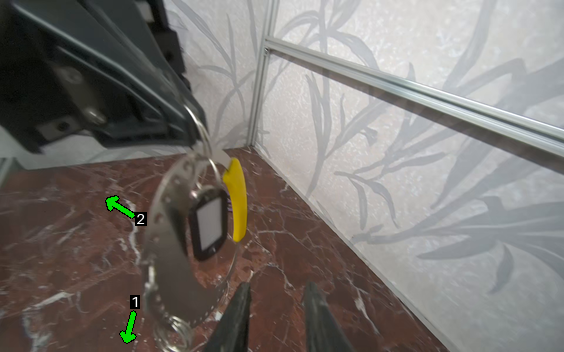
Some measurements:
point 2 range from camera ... 50.0 cm
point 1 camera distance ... 30.3 cm
